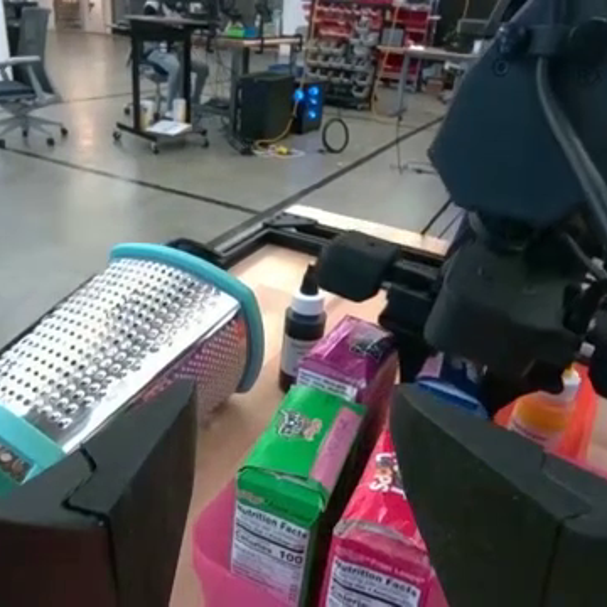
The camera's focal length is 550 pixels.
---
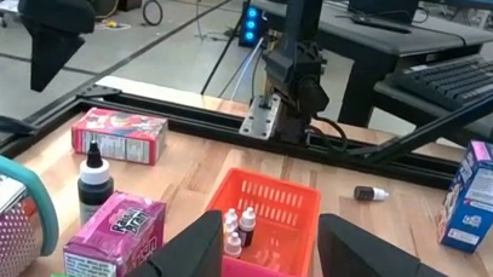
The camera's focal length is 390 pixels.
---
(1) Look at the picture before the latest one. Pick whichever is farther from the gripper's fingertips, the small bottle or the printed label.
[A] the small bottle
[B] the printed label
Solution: [A] the small bottle
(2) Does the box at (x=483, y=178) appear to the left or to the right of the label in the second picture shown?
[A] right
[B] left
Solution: [A] right
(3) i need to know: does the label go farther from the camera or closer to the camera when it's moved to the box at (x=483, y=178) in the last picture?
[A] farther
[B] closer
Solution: [A] farther
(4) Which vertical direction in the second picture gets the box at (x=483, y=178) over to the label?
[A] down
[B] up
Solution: [A] down
